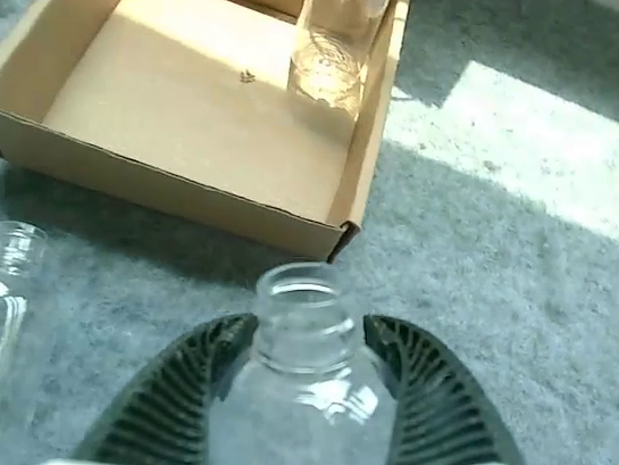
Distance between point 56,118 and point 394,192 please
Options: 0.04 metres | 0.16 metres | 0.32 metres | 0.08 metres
0.16 metres
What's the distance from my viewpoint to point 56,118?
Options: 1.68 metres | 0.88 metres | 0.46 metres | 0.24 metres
0.24 metres
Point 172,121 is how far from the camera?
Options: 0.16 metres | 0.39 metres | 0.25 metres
0.25 metres
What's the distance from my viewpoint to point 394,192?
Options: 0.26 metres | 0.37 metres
0.26 metres
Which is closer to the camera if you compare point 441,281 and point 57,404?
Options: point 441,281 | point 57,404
point 57,404
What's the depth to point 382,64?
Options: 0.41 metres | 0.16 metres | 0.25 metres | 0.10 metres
0.25 metres
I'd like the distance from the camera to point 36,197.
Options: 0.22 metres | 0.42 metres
0.22 metres
